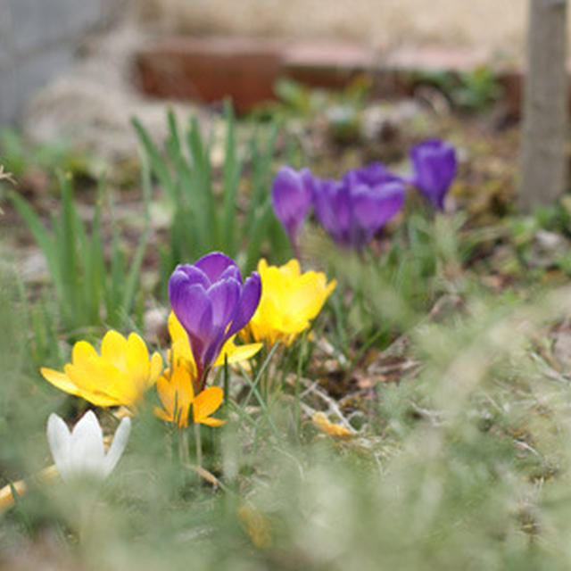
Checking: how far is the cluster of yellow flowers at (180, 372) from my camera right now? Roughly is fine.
Depth: 67cm.
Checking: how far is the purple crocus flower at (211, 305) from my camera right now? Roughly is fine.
Depth: 65cm.
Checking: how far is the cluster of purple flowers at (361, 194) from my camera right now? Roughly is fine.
Depth: 87cm.
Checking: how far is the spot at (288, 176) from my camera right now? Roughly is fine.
Depth: 85cm.
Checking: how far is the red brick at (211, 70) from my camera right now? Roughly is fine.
Depth: 192cm.
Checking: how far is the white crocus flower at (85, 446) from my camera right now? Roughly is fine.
Depth: 64cm.
